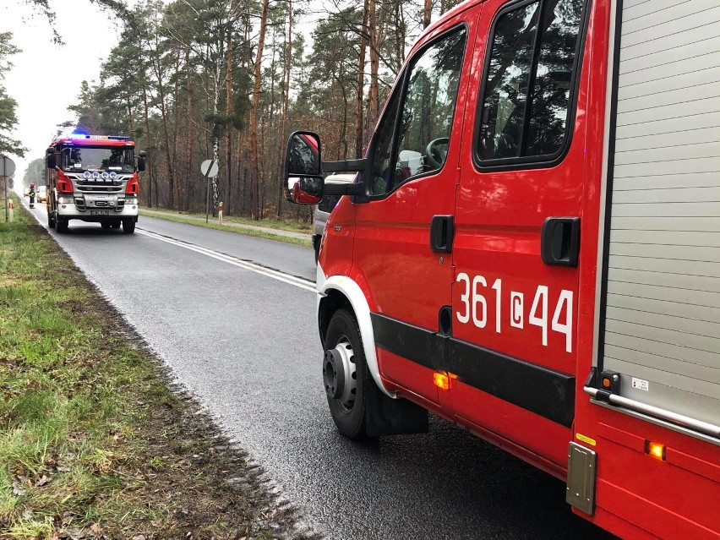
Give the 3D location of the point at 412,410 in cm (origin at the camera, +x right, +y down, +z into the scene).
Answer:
(32, 84, 371)

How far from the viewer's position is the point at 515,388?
7.85ft

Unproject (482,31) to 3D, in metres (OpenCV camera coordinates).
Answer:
(0.55, -1.06, 2.76)

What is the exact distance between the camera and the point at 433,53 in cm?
320

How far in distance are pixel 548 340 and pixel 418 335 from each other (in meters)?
0.92

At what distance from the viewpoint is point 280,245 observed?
17.5 meters

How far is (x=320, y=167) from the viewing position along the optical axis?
12.1ft

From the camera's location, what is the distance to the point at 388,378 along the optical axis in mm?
3422

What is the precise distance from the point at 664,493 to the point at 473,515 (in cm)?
138

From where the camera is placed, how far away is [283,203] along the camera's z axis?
147 feet

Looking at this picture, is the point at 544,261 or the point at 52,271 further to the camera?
the point at 52,271

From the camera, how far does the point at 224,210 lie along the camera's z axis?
159 ft

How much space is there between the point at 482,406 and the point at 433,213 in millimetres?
922

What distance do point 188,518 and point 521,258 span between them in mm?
1964

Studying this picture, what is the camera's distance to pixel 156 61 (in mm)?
50156

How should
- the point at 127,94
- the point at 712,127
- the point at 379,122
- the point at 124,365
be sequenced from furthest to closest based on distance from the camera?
1. the point at 127,94
2. the point at 124,365
3. the point at 379,122
4. the point at 712,127

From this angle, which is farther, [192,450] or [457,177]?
[192,450]

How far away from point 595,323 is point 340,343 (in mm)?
2283

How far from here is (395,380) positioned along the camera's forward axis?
11.0ft

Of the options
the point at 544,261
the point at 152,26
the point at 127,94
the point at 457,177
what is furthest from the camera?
the point at 127,94

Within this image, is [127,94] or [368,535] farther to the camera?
[127,94]

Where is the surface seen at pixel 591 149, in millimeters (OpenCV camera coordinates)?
(769, -402, 2055)

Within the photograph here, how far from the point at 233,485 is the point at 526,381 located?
1770 millimetres
